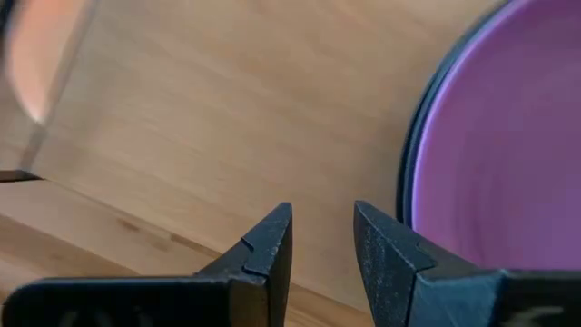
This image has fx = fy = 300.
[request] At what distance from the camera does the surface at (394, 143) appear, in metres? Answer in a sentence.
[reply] The z-distance from the camera to the surface at (394, 143) is 0.143 metres.
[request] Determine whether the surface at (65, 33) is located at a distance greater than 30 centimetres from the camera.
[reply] No.
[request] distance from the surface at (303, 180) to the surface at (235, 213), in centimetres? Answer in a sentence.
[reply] distance from the surface at (303, 180) to the surface at (235, 213) is roughly 3.8 centimetres
